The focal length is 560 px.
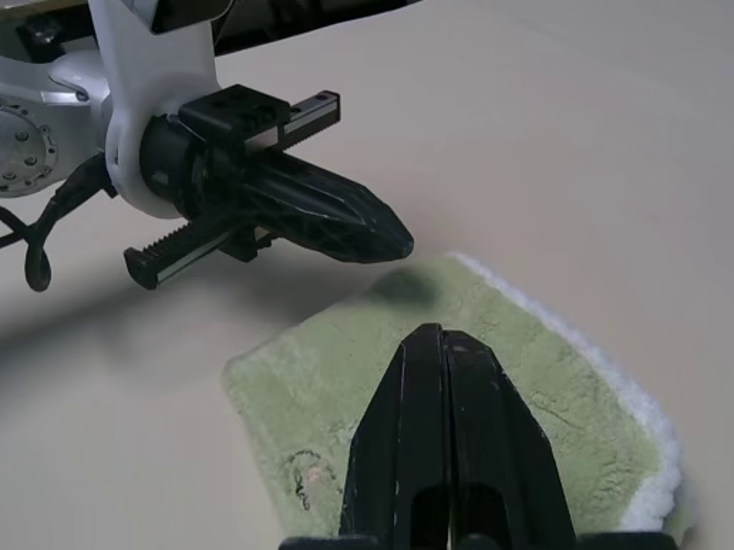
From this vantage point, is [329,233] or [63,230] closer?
[329,233]

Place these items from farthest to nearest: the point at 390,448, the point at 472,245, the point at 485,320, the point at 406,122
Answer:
1. the point at 406,122
2. the point at 472,245
3. the point at 485,320
4. the point at 390,448

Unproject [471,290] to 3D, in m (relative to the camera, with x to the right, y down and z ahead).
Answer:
(0.047, 0.007, 0.249)

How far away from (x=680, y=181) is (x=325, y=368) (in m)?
0.29

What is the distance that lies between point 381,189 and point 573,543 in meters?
0.35

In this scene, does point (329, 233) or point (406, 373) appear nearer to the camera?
point (406, 373)

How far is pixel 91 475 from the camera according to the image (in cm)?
25.3

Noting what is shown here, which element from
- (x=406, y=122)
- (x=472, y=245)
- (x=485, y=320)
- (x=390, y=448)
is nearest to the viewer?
(x=390, y=448)

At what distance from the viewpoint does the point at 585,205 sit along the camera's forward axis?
0.37 m

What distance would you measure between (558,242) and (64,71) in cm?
28.1

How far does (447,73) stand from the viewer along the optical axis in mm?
544

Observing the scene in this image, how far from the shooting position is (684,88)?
0.48 meters

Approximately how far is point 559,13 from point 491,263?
17.75 inches

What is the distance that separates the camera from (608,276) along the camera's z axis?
31.5cm

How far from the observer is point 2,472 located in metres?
0.26

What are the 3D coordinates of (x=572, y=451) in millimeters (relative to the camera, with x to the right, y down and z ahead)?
(72, 62, 192)

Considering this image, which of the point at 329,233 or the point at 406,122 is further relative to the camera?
the point at 406,122

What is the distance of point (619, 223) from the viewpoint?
1.145 feet

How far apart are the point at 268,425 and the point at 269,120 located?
128 mm

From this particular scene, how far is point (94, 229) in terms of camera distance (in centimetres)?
40.0

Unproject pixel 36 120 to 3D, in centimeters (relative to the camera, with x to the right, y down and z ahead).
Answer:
(-15.3, -7.2, 26.4)

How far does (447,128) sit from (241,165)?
0.26 metres

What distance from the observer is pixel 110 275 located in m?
0.36
